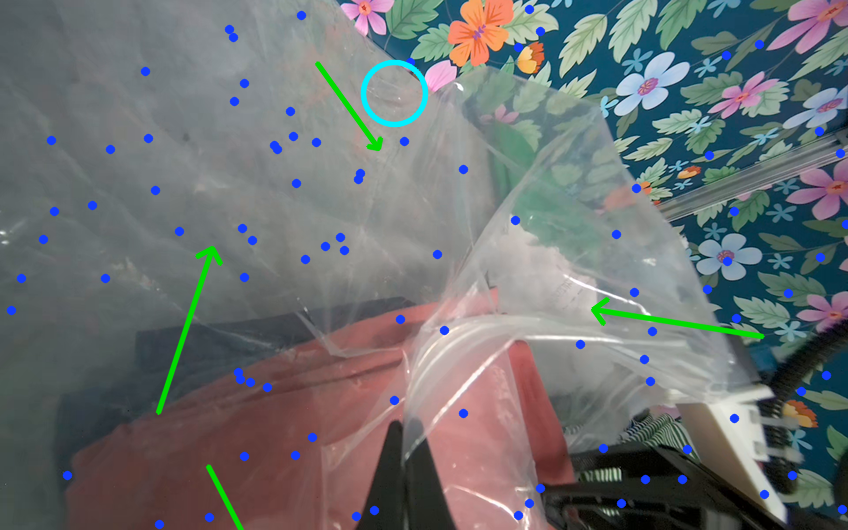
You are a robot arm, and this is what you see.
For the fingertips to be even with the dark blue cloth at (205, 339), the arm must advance 2.3 in.
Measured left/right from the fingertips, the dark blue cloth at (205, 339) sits 4.2 in left.
